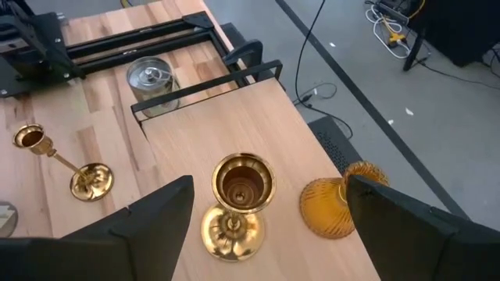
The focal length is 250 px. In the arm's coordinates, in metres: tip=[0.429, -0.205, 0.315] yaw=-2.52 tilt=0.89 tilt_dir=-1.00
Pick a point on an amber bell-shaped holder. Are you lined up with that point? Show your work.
Amber bell-shaped holder: at (325, 213)
Going straight down, the gripper lands at: (245, 246)
Error right in the picture ≈ 0.079 m
Error up in the picture ≈ 0.030 m
Picture right, in the arm's axes = (cos(yaw), sin(yaw)) = (cos(-2.52), sin(-2.52)) = (-0.813, -0.582)
Picture up, in the arm's axes = (-sin(yaw), cos(yaw)) = (0.582, -0.813)
Move = error right · picture right + error up · picture up = 0.079 · (-0.813, -0.582) + 0.030 · (0.582, -0.813) = (-0.047, -0.070) m
New position = tip + move = (0.429, -0.205) + (-0.047, -0.070) = (0.382, -0.275) m
Distance to move = √((-0.047)² + (-0.070)²) = 0.084 m
Lined up (within 0.02 m)? 0.084 ≥ 0.02, so no
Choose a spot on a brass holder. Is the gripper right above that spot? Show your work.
Brass holder: at (92, 179)
Going straight down, the gripper lands at: (245, 246)
Error right in the picture ≈ -0.248 m
Error up in the picture ≈ 0.116 m
Picture right, in the arm's axes = (cos(yaw), sin(yaw)) = (cos(-2.52), sin(-2.52)) = (-0.813, -0.582)
Picture up, in the arm's axes = (-sin(yaw), cos(yaw)) = (0.582, -0.813)
Move = error right · picture right + error up · picture up = -0.248 · (-0.813, -0.582) + 0.116 · (0.582, -0.813) = (0.269, 0.050) m
New position = tip + move = (0.429, -0.205) + (0.269, 0.050) = (0.698, -0.155) m
Distance to move = √(0.269² + 0.050²) = 0.274 m
Lined up (within 0.02 m)? 0.274 ≥ 0.02, so no
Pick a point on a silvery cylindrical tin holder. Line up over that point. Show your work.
Silvery cylindrical tin holder: at (151, 80)
Going straight down, the gripper lands at: (245, 246)
Error right in the picture ≈ -0.161 m
Error up in the picture ≈ 0.268 m
Picture right, in the arm's axes = (cos(yaw), sin(yaw)) = (cos(-2.52), sin(-2.52)) = (-0.813, -0.582)
Picture up, in the arm's axes = (-sin(yaw), cos(yaw)) = (0.582, -0.813)
Move = error right · picture right + error up · picture up = -0.161 · (-0.813, -0.582) + 0.268 · (0.582, -0.813) = (0.287, -0.124) m
New position = tip + move = (0.429, -0.205) + (0.287, -0.124) = (0.716, -0.329) m
Distance to move = √(0.287² + (-0.124)²) = 0.313 m
Lined up before moving (within 0.02 m)? 0.313 ≥ 0.02, so no
